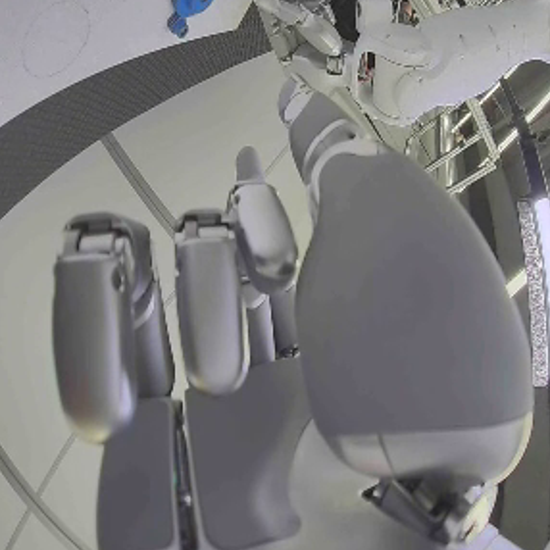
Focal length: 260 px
1. Range to the point at (202, 58) (cm)? Tell me briefly.
Looks like 37 centimeters.
2. I need to know: is the point at (175, 160) nearer the camera than the point at (220, 10) is?
no
3. How long would a straight line from the point at (145, 66) to the point at (202, 58) be (cm)? Tell me briefly.
Close to 14 centimeters.
4. Estimate how far from the lens the point at (143, 81) is. [cm] Answer in a sentence.
It's about 30 centimeters away.
5. The point at (127, 108) closer than 10 centimeters to the lens?
no
6. Tell me how far it is between the point at (175, 160) and the point at (127, 108). [cm] Answer in a sentence.
They're about 80 centimeters apart.
